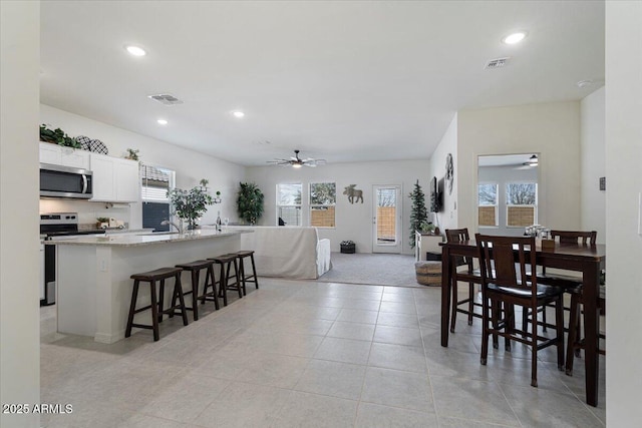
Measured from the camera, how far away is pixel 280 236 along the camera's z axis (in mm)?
5391

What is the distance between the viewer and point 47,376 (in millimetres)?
2092

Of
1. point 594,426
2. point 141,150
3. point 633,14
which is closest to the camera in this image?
point 633,14

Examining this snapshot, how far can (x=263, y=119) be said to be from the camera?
4.89 metres

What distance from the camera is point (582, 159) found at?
401 centimetres

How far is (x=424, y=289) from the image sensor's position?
4.49m

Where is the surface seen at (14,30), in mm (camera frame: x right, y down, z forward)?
(-1114, -667, 1065)

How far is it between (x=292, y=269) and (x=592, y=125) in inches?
188

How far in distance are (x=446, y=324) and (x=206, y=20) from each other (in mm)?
3259

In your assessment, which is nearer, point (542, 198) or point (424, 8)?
point (424, 8)

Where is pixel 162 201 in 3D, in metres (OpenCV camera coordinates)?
(-3.41, -0.26, 6.29)

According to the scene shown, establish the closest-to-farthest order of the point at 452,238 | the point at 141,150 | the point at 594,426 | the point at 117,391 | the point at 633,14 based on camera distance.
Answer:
the point at 633,14, the point at 594,426, the point at 117,391, the point at 452,238, the point at 141,150

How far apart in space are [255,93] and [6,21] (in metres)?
2.94

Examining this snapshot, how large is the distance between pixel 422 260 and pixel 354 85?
140 inches

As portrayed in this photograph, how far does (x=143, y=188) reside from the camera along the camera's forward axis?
582 cm

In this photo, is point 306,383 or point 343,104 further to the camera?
point 343,104

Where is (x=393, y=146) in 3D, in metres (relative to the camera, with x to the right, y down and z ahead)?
(1.71, -1.58, 6.89)

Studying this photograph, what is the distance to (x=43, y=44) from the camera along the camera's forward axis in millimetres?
2701

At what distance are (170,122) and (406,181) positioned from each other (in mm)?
6240

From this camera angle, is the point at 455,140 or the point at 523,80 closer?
the point at 523,80

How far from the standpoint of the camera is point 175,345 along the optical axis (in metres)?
2.60

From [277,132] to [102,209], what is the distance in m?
3.40

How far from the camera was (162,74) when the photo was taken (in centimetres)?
332
